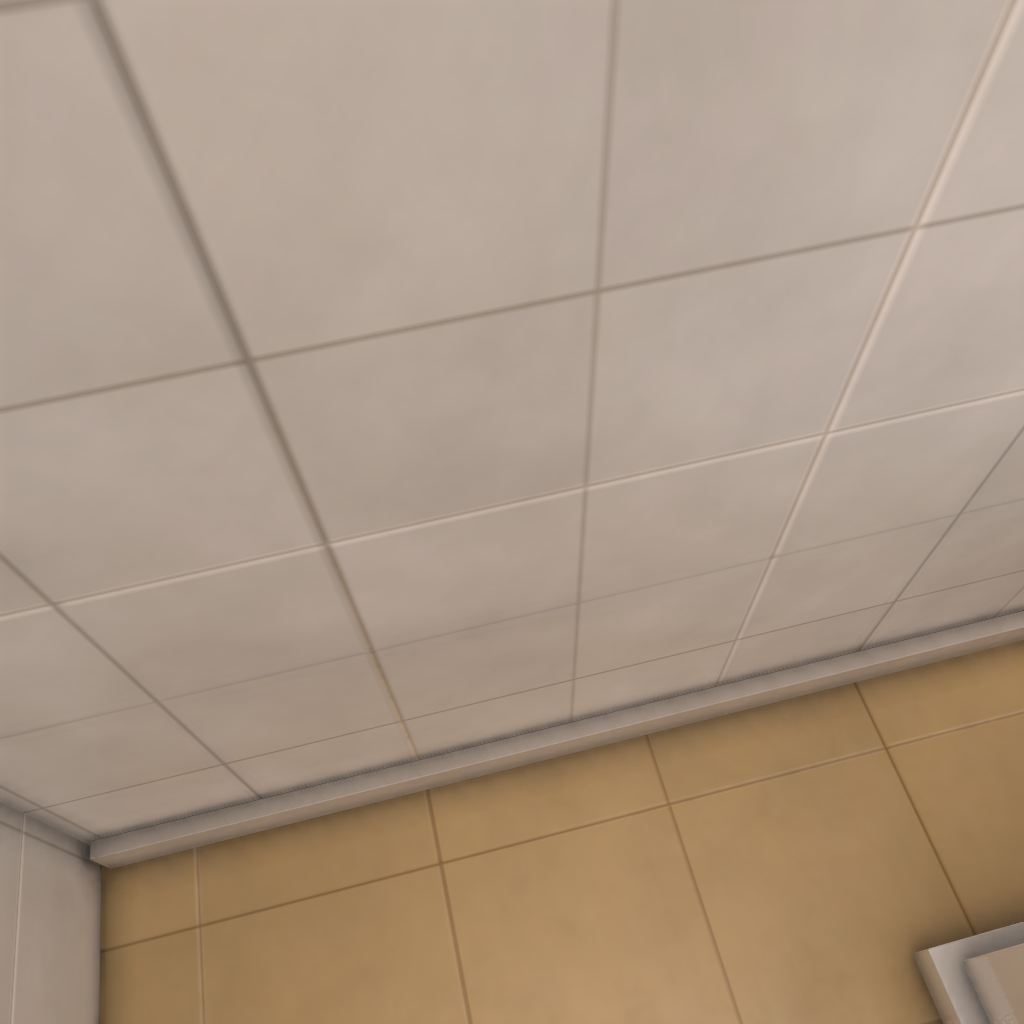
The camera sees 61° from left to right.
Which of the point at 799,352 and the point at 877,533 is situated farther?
the point at 877,533

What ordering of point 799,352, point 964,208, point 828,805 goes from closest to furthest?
point 964,208 → point 799,352 → point 828,805

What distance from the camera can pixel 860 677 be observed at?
119.2cm

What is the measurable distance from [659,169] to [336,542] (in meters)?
0.357

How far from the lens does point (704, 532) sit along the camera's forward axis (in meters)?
0.786

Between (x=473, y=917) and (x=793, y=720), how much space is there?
1.609 feet

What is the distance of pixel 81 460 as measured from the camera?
0.521 meters

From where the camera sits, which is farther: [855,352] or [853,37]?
[855,352]

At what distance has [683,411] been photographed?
2.049 feet

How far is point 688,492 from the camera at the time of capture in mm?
721

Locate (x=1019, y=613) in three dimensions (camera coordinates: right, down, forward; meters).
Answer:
(0.689, 0.138, 1.188)

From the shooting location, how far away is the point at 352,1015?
3.329ft

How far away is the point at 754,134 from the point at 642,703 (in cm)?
83.1

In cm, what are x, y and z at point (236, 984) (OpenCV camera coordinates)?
(-32.6, 55.9, 103.6)

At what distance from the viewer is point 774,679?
1151 mm

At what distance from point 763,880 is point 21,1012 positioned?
824mm

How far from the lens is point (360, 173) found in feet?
1.335

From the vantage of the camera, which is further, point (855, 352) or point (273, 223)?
point (855, 352)

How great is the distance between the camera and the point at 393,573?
71.7 centimetres

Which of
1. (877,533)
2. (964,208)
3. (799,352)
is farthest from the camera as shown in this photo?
(877,533)

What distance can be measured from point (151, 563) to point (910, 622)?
3.040 ft

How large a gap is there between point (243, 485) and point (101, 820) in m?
0.667

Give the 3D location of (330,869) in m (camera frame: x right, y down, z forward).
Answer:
(-0.228, 0.450, 1.101)
